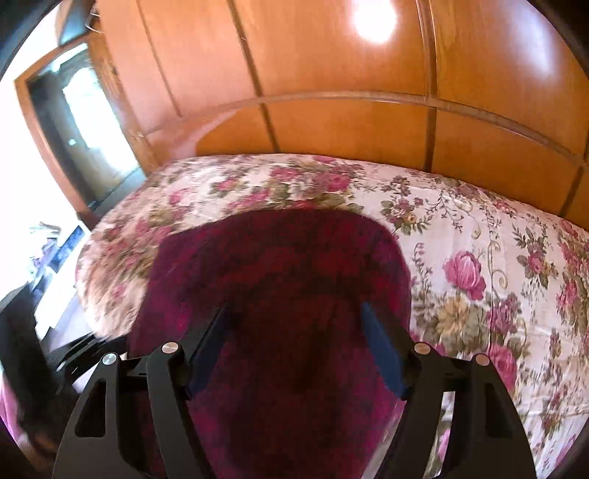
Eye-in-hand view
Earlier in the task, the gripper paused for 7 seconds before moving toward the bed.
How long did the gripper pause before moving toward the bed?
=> The gripper paused for 7 seconds.
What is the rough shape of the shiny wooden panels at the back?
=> Roughly rectangular
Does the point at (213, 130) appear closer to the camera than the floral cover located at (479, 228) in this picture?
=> Nope
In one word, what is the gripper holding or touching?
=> Cushion
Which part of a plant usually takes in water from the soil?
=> The roots
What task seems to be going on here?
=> Handling a dark red cushion
